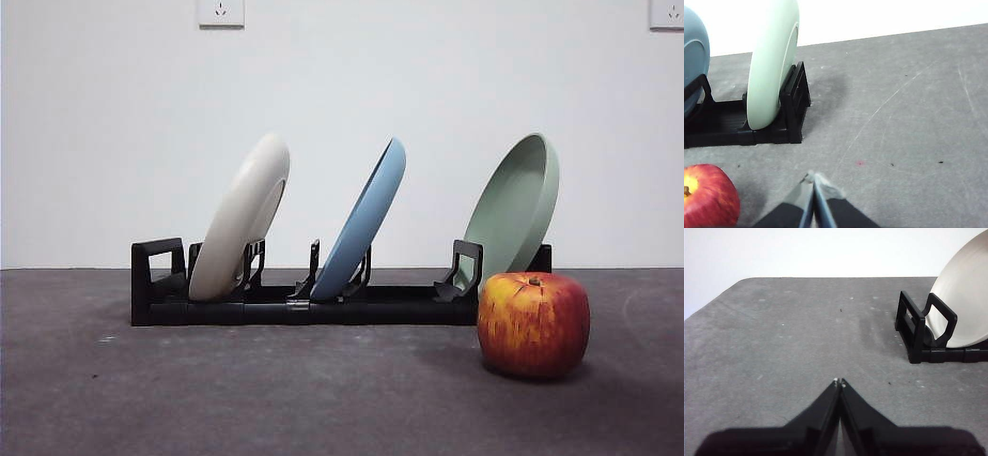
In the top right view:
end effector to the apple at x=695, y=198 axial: 6.3 cm
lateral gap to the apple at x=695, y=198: Left 10.0 cm
